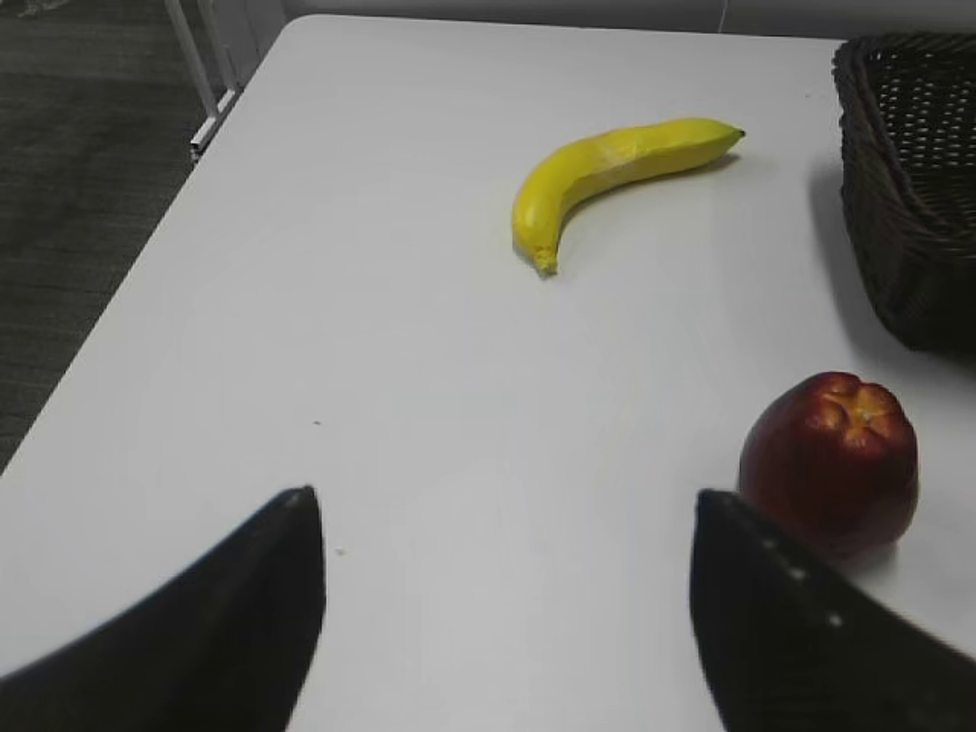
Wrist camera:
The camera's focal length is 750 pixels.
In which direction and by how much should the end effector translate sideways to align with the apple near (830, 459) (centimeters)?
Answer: It's 13.4 centimeters right.
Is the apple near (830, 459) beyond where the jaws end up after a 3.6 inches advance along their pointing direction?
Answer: yes
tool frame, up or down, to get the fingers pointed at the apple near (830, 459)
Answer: Move down.
